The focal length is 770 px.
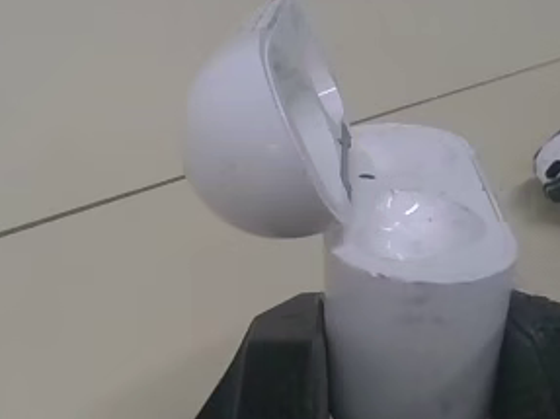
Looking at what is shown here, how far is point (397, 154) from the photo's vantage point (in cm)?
9.0

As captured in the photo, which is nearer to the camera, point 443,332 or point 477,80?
point 443,332

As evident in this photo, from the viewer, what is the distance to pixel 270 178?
0.258 feet

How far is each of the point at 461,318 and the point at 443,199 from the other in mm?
13

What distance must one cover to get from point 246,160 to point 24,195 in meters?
0.168

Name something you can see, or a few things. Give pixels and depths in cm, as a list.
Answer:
- earbud case (418, 275): 7.5 cm
- lid (256, 125): 7.7 cm

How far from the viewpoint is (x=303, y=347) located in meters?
0.078

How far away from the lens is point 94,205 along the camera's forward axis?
0.749 feet

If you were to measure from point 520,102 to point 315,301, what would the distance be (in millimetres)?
225

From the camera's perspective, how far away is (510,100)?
29.0 centimetres

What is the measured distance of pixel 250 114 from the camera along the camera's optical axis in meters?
0.077

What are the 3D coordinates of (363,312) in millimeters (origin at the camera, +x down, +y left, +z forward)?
(11, -9, 78)

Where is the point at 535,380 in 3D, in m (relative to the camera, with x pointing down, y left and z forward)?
(0.017, -0.025, 0.071)

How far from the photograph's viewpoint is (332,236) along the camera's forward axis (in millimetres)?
81

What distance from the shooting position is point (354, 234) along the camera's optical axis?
0.080 m

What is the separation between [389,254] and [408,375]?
0.013 m
